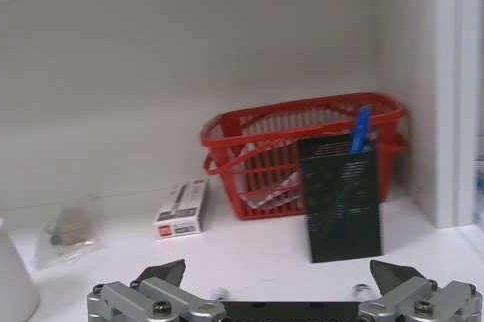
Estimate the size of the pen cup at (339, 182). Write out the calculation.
True span ≈ 13.0 cm
Edge pixels: (336, 136), (346, 259)
Apparent span = √((346 − 336)² + (259 − 136)²) = 123 px
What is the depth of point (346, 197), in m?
0.365
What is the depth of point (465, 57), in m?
0.353
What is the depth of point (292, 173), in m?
0.469
